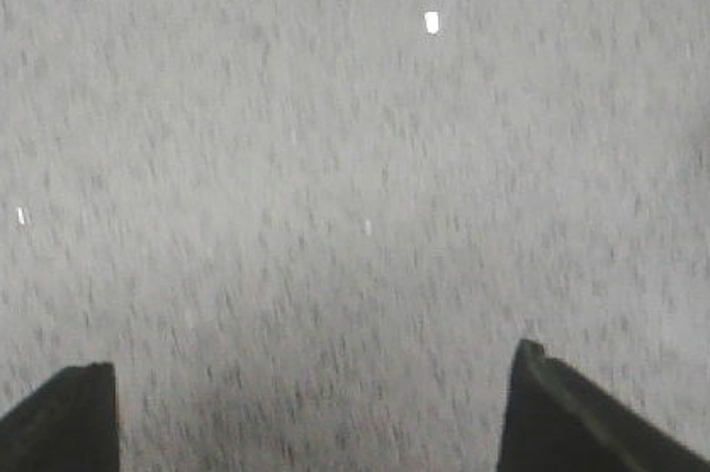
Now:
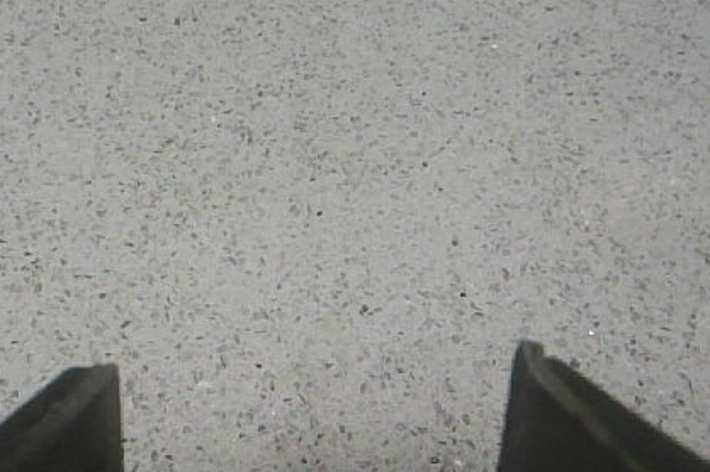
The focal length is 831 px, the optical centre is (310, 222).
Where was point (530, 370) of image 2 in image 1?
on the gripper
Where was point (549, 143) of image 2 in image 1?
hidden
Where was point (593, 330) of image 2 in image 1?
out of view
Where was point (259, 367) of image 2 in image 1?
out of view
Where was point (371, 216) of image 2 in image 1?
out of view
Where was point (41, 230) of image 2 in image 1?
out of view
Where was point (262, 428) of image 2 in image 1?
out of view
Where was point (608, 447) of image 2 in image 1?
on the gripper
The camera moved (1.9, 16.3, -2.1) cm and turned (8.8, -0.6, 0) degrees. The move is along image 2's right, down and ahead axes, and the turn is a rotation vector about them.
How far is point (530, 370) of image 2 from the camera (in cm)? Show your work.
In image 1: it moves with the camera, so can't triangulate
Depth by eye ≈ 10.8 cm
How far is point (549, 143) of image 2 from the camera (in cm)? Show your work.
In image 1: hidden, so can't triangulate
Depth by eye ≈ 30.7 cm
